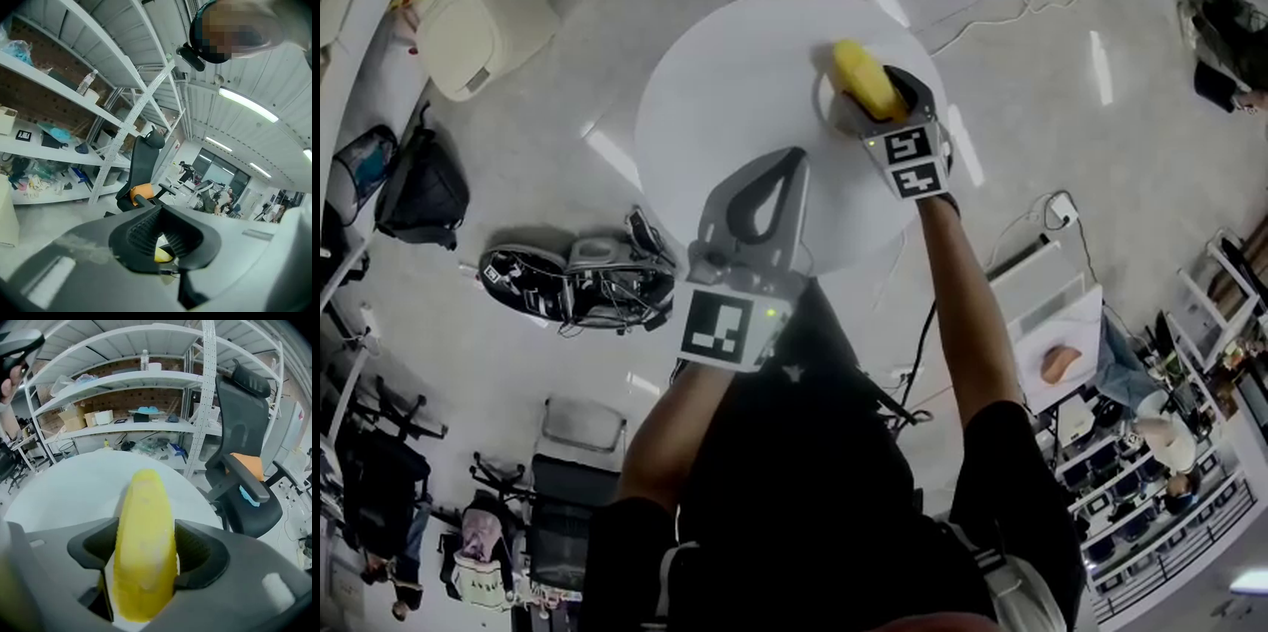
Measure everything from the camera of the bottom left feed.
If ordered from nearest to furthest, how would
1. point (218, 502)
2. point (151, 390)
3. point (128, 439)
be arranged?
point (218, 502) < point (151, 390) < point (128, 439)

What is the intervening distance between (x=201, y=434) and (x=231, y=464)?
0.600 meters

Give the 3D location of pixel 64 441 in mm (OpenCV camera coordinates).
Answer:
(-1512, -577, 1040)

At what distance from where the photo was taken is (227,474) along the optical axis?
331 millimetres

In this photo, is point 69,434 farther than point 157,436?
No

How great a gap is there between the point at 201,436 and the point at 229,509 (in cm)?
65.9

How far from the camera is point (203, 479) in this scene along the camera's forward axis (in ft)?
3.607

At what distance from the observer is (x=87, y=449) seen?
126.4cm

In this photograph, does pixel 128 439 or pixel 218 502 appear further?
pixel 128 439

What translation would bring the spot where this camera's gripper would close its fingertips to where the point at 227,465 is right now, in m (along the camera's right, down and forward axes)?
(0.283, -0.086, 0.191)

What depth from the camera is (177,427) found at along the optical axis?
0.734 metres

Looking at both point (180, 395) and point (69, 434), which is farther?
point (180, 395)

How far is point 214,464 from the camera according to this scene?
55.3cm

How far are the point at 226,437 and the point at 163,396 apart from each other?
106.5cm

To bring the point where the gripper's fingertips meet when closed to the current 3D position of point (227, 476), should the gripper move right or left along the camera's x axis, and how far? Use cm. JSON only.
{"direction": "right", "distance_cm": 30.9}

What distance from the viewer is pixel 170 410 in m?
1.134

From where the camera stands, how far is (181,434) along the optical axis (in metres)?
1.287

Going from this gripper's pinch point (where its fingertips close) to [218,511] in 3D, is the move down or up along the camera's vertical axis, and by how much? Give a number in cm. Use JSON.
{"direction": "down", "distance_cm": 23.2}

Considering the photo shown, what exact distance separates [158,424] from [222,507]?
2.459 feet

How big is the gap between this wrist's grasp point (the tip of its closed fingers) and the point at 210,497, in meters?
0.493

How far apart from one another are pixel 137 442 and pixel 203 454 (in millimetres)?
897

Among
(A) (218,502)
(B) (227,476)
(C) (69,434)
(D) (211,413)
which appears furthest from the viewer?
(D) (211,413)

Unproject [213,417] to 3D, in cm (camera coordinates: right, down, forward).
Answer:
(67.7, -66.5, 87.0)

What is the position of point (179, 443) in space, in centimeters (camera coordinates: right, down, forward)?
(38.3, -49.8, 138.6)

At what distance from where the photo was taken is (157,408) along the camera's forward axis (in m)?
1.107

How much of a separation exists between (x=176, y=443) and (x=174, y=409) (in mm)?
505

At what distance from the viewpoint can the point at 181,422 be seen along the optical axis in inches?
32.19
